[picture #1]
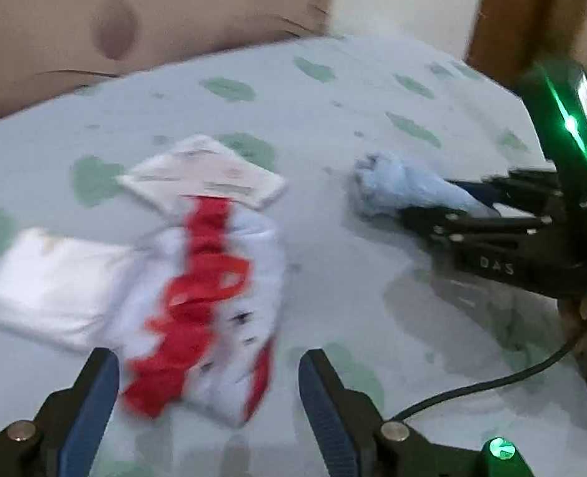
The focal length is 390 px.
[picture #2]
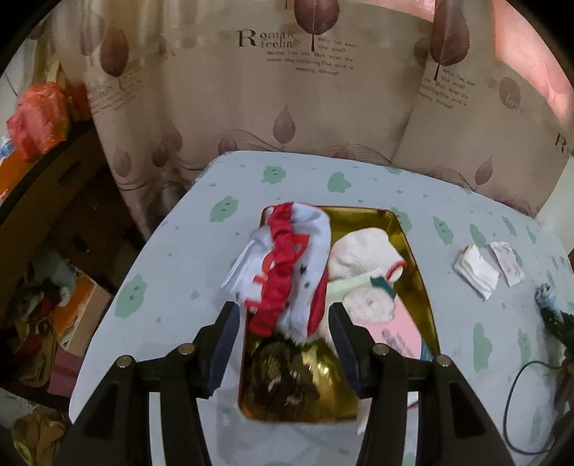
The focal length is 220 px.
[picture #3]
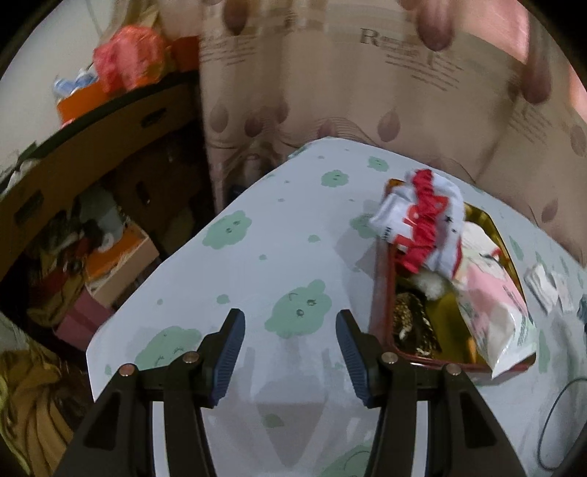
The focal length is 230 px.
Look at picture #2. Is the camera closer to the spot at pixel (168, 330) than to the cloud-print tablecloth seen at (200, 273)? Yes
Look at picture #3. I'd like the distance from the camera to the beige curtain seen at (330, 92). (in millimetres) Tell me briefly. Close to 422 millimeters.
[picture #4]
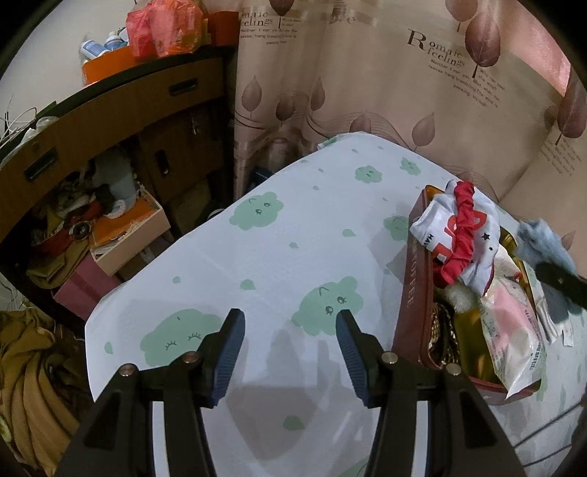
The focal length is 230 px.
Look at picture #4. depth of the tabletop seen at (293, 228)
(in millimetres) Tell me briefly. Its depth is about 232 millimeters.
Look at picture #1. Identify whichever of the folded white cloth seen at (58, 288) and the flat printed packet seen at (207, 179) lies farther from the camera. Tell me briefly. That would be the flat printed packet.
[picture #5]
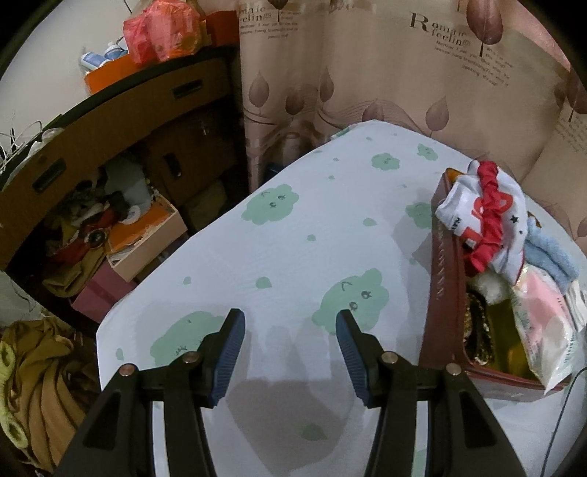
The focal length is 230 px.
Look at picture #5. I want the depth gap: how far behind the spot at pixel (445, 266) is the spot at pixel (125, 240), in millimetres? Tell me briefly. Estimated 423 millimeters.
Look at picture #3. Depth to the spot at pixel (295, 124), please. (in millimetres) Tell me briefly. Close to 498 millimeters.
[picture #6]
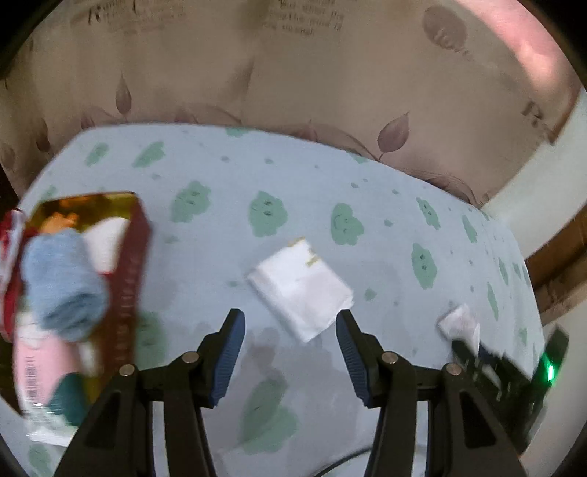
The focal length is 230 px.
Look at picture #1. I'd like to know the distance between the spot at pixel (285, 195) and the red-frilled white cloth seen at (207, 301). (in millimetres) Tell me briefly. Roughly 120 millimeters in a straight line.
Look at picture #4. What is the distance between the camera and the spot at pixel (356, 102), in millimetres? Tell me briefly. Depth: 431 millimeters.
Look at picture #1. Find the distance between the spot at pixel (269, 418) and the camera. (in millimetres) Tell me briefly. About 168 millimeters.
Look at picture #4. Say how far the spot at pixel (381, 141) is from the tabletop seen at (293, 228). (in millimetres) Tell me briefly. Looks like 359 millimeters.
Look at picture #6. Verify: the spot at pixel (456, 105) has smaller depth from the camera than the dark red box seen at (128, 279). No
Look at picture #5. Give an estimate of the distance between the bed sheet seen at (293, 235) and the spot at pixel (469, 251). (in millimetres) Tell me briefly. Around 150 millimeters, point to point.
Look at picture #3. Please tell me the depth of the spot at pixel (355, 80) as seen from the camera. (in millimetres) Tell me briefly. Depth: 378 millimeters.
